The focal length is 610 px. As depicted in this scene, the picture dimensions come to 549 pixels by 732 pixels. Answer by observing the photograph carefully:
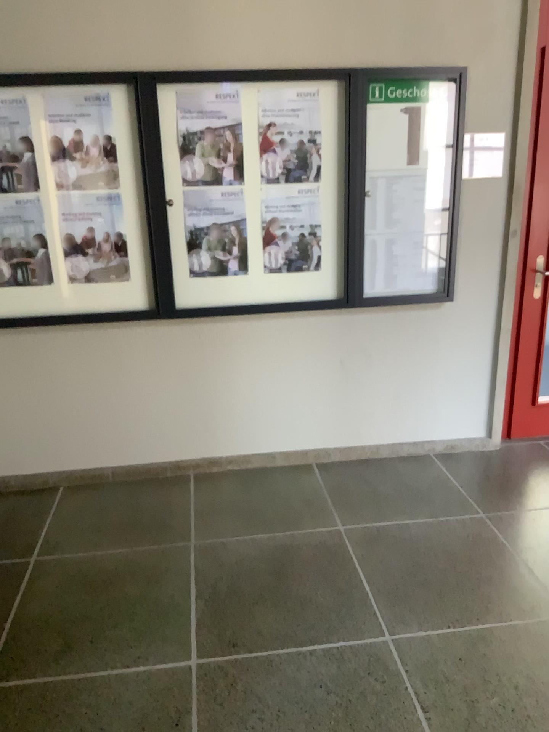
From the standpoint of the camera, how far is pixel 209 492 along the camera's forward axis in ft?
10.2

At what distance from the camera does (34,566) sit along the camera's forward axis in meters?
2.55

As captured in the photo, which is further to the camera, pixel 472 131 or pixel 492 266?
pixel 492 266

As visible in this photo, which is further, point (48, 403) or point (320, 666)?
point (48, 403)

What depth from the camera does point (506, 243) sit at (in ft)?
10.5

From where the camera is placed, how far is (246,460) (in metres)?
3.37

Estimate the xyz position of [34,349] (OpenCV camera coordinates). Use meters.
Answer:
(-1.20, -0.05, 3.07)

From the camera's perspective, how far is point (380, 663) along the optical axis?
2.02 metres

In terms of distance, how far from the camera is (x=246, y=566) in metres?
2.53

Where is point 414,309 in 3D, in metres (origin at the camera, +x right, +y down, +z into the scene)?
(0.76, -0.26, 3.28)

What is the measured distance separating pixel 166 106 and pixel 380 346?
1.61m

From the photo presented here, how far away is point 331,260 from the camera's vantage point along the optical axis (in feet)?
10.3

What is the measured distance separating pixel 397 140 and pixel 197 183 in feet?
3.28

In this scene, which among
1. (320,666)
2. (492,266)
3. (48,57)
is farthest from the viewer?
(492,266)

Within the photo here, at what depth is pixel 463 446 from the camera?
351 cm

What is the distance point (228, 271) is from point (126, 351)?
0.67 metres

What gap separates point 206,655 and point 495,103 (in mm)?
2762

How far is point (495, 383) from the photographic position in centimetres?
345

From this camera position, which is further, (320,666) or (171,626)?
(171,626)

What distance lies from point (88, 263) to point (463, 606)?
7.32 feet

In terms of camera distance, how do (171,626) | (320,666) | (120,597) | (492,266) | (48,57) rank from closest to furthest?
(320,666), (171,626), (120,597), (48,57), (492,266)

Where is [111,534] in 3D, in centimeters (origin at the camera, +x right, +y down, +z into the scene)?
(-73, 80, 277)

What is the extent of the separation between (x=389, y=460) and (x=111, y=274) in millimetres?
1777
